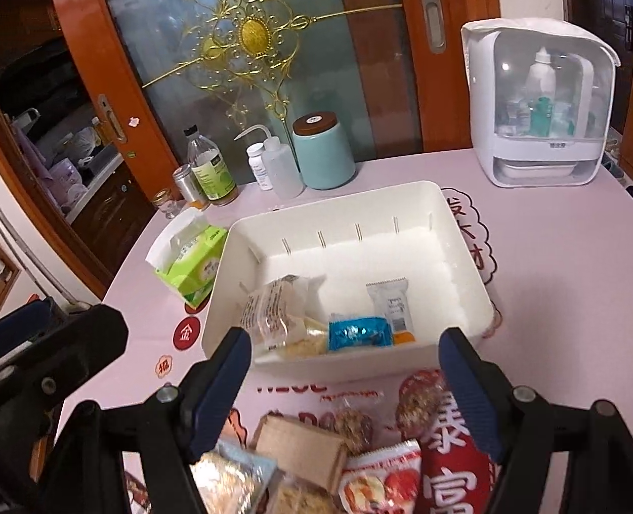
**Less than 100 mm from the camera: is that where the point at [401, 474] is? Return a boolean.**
False

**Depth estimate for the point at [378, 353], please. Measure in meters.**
Approximately 0.27 m

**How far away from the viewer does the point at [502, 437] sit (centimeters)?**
Approximately 6 cm

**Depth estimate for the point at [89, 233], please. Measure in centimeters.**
Approximately 118 cm

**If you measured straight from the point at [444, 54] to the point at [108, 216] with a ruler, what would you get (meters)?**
Approximately 1.57 m

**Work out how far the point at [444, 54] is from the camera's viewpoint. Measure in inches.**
Approximately 18 in

